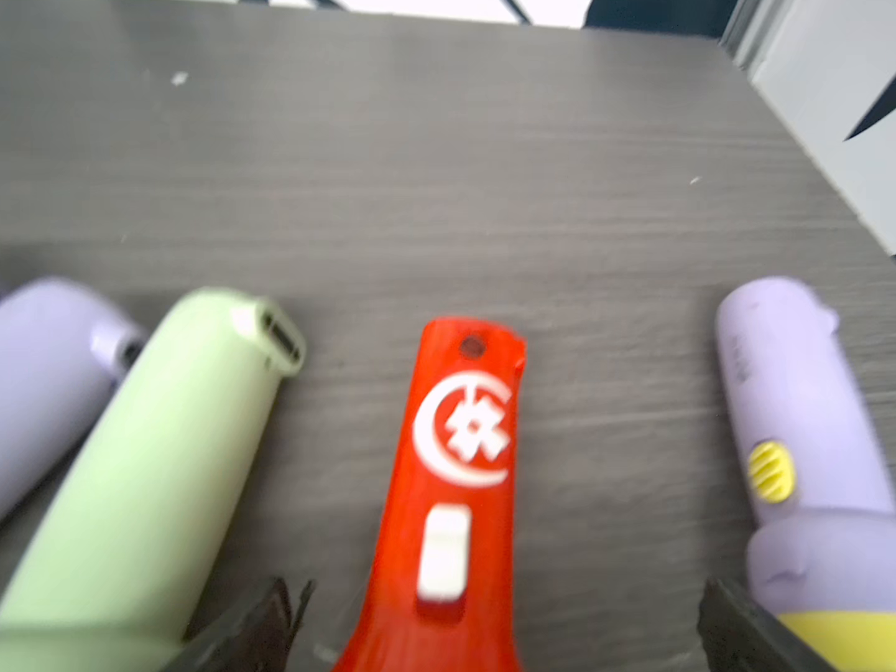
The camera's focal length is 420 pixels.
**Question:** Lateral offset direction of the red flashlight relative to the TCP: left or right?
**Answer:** Left

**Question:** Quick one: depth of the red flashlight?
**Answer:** 8.0 centimeters

